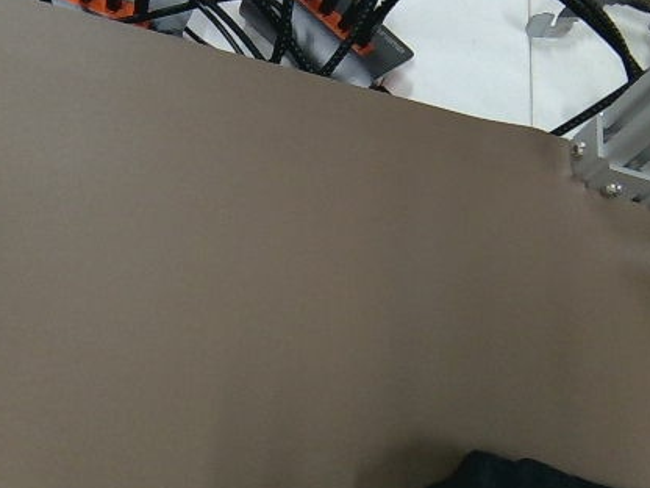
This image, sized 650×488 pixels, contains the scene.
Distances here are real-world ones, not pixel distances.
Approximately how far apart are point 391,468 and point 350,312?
68 mm

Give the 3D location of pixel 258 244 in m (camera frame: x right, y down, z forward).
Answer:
(-0.029, 0.000, 0.319)

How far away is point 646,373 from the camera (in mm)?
343

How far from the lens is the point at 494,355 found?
326 millimetres

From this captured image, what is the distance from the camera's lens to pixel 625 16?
57.4cm

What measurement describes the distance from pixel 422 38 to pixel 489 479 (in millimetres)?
316

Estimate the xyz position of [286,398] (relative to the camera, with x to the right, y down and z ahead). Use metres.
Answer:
(-0.015, 0.062, 0.289)

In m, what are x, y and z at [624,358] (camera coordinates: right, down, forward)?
(0.141, 0.054, 0.344)

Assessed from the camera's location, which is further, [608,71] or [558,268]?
[608,71]

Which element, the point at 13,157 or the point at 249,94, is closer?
the point at 13,157

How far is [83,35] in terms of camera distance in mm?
343

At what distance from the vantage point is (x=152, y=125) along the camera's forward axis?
0.332 m

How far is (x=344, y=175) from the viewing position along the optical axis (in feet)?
1.146

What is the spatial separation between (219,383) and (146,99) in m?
0.140

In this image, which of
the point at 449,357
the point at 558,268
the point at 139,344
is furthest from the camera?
the point at 558,268

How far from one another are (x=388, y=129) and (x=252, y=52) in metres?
0.098

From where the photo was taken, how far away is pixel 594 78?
535 millimetres

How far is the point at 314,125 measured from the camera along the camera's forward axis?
358 mm

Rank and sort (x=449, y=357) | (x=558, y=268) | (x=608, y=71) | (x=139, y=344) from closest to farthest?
(x=139, y=344) → (x=449, y=357) → (x=558, y=268) → (x=608, y=71)

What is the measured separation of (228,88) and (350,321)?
0.424 feet

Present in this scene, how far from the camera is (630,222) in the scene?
384 mm

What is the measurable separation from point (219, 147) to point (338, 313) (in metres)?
0.095

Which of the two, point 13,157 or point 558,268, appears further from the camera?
point 558,268
